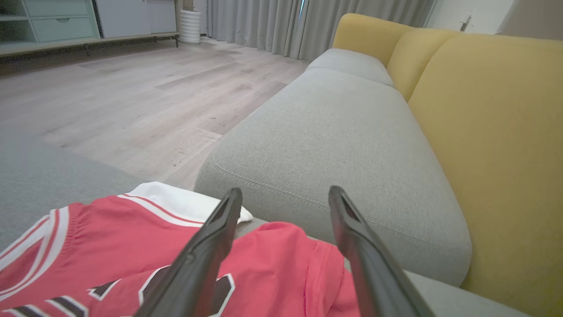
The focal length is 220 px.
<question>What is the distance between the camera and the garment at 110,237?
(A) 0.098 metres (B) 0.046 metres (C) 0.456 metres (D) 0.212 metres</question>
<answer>D</answer>
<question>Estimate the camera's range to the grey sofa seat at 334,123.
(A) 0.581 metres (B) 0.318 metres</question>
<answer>A</answer>
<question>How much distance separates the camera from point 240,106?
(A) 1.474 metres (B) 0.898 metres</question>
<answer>A</answer>
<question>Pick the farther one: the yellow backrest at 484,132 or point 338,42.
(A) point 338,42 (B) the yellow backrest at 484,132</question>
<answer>A</answer>
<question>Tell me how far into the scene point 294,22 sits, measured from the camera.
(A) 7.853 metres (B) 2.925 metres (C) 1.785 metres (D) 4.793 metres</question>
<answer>B</answer>
